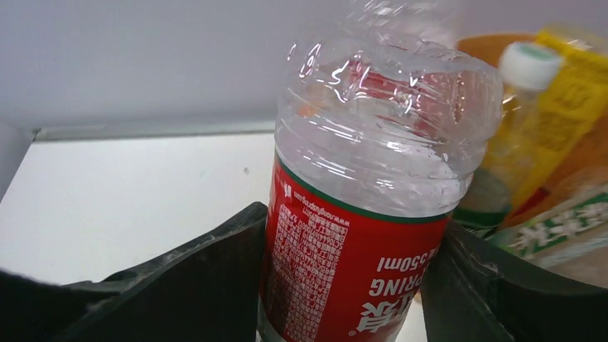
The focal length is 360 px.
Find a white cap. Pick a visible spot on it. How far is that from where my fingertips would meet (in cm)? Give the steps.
Where the fingertips would meet: at (342, 209), depth ≈ 14.9 cm
White cap: at (530, 63), depth ≈ 21.1 cm
Forward = object depth − fingertip depth = 21.1 − 14.9 = 6.2 cm
Right of the fingertips ≈ 11.1 cm
Down from the fingertips ≈ -7.9 cm
Straight-line distance = √(forward² + right² + down²) = √(6.2² + 11.1² + (-7.9)²) = 15.0 cm
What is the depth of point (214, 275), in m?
0.08
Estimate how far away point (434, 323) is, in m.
0.11
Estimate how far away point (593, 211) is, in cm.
19.9
